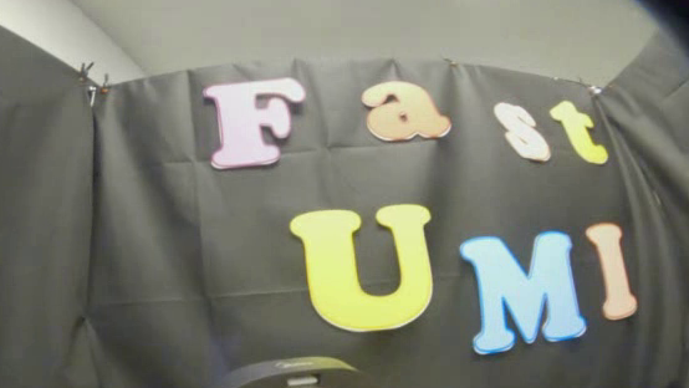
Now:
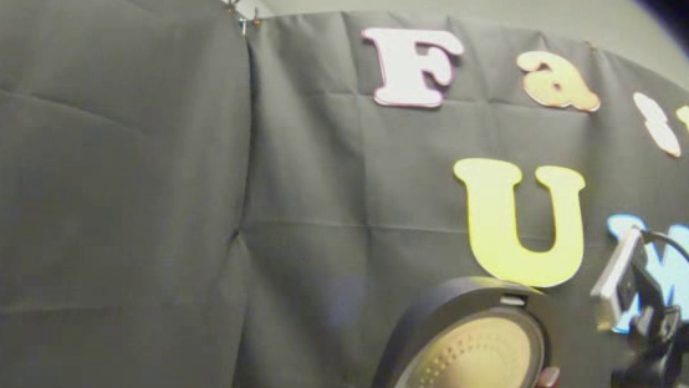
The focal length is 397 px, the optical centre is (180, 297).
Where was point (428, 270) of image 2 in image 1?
[268, 333]
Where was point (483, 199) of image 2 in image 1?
[321, 253]
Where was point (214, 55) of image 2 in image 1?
[59, 134]
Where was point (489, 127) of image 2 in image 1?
[327, 175]
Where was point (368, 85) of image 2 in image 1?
[206, 149]
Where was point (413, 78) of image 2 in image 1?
[251, 136]
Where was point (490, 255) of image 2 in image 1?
[332, 307]
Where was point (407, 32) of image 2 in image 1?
[248, 86]
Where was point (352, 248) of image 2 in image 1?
[195, 320]
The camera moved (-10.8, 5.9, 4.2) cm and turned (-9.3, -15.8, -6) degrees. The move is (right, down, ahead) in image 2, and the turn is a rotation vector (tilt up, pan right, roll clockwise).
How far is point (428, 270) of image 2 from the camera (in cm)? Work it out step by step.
In image 1: (268, 333)
Lens distortion: too large to triangulate
Depth by eye ≈ 77.2 cm
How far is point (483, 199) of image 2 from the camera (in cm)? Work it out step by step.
In image 1: (321, 253)
Lens distortion: too large to triangulate
Depth by eye ≈ 69.0 cm
